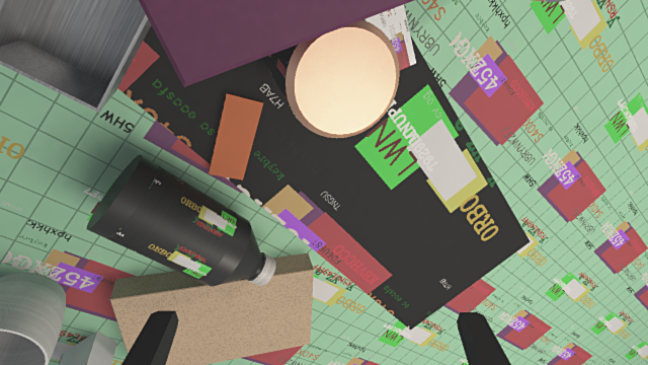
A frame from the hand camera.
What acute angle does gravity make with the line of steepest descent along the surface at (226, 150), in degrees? 90
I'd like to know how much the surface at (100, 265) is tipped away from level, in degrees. 0
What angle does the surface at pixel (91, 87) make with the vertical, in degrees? 0
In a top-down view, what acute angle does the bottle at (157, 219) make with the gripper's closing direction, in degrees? 45
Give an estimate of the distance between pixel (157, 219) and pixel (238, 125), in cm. 10
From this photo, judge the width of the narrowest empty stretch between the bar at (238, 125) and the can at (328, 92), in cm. 2
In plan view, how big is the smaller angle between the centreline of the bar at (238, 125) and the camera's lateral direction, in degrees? 71
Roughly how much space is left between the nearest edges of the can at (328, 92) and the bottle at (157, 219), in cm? 11
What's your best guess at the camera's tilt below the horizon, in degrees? 57
